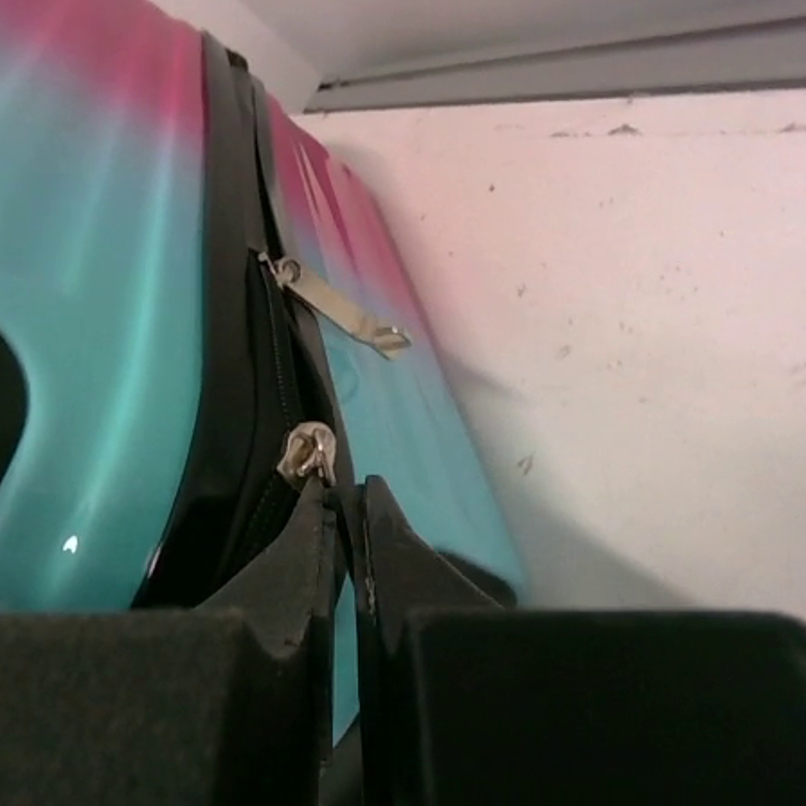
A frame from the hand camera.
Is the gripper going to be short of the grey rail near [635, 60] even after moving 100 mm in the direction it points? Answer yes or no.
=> Yes.
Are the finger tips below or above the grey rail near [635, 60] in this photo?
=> The finger tips appear below the grey rail near [635, 60] in the photo.
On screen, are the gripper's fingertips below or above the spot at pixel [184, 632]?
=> In the image, the gripper's fingertips are above the spot at pixel [184, 632].
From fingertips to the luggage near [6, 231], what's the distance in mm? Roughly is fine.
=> It measures 105 mm.
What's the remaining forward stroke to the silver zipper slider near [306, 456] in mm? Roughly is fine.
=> Looks like 15 mm.
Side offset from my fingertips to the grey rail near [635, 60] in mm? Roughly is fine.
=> Just about 140 mm right.
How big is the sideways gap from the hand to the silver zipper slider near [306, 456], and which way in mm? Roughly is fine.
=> Approximately 9 mm left.
